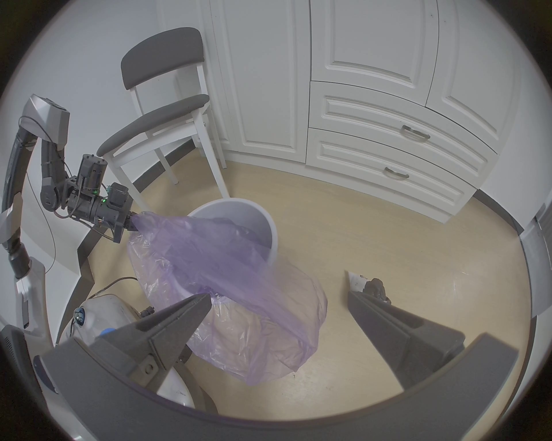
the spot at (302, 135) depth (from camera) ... 23 inches.
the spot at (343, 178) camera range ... 26 inches.
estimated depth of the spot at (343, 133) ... 19 inches.
